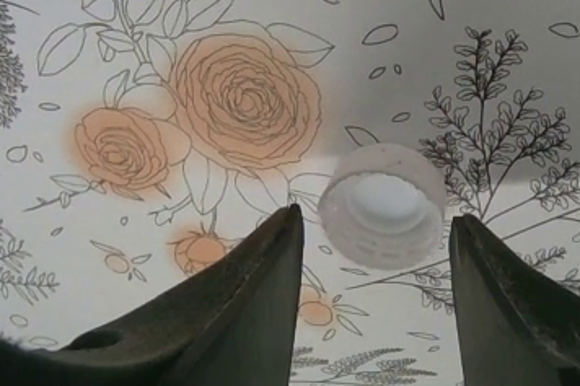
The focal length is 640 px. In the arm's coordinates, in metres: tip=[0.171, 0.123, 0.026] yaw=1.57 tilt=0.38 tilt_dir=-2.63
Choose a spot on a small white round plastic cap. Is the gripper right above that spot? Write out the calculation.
Small white round plastic cap: pixel (382, 209)
Going straight down, the gripper lands at: (375, 224)
Offset right in the picture ≈ 0.002 m
Offset up in the picture ≈ 0.005 m
Picture right, in the arm's axes = (cos(yaw), sin(yaw)) = (cos(1.57), sin(1.57)) = (0.001, 1.000)
Picture up, in the arm's axes = (-sin(yaw), cos(yaw)) = (-1.000, 0.001)
Move = offset right × picture right + offset up × picture up = 0.002 × (0.001, 1.000) + 0.005 × (-1.000, 0.001) = (-0.005, 0.002) m
Target = tip + move = (0.171, 0.123) + (-0.005, 0.002) = (0.166, 0.125) m
Distance to move = √((-0.005)² + 0.002²) = 0.005 m
Lined up (within 0.02 m)? 0.005 < 0.02, so yes
